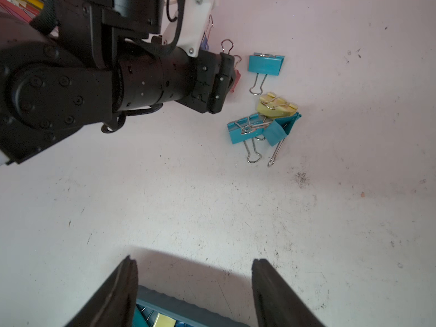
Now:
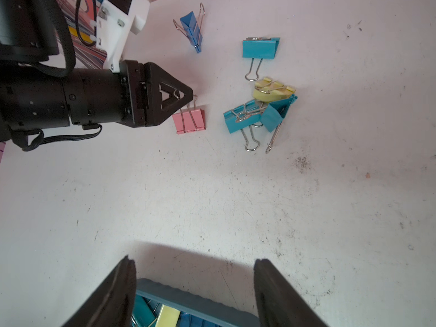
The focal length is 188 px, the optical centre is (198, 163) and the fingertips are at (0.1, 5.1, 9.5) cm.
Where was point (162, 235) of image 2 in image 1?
[159, 241]
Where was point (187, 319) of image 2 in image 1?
out of view
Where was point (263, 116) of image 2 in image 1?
[266, 130]
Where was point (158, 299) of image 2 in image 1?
[153, 306]
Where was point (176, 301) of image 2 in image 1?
[171, 309]
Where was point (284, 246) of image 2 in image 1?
[282, 258]
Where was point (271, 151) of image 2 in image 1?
[273, 165]
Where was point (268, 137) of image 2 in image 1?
[269, 150]
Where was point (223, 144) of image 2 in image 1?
[225, 154]
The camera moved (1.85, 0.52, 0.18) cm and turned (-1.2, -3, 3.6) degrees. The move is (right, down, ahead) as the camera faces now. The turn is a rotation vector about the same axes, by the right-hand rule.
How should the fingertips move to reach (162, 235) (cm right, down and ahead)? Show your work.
Same point in image 1: (159, 241)
Lens distortion: small
Corrected for the turn = (159, 241) rotated by (1.2, 3, -3.6) degrees = (174, 238)
Disparity in x = 174 − 162 = 12 px
Pixels from centre = 174 − 198 = -24 px
Depth = (focal length × move right − pixels from centre × move ahead) ÷ disparity = (188 × 1.85 − (-24) × 0.18) ÷ 12 = (347.8 − (-4.32)) ÷ 12 = 352.12 ÷ 12 = 29.3 cm
Right of the camera ≈ -5.6 cm
Down from the camera ≈ 10.4 cm
Offset = (right, down, depth) − fingertips = (-5.6, 10.4, 29.3) − (0.1, 5.1, 9.5) = (-5.7, 5.3, 19.8) cm
Would the fingertips close on that exact spot? no
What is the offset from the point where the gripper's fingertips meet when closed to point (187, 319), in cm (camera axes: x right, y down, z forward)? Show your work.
Same point in image 1: out of view, so can't triangulate
Estimated depth ≈ 25.0 cm
Right of the camera ≈ -1.4 cm
Down from the camera ≈ 19.4 cm
Offset = (right, down, depth) − fingertips = (-1.4, 19.4, 25.0) − (0.1, 5.1, 9.5) = (-1.5, 14.3, 15.5) cm
Would the fingertips close on that exact spot? no
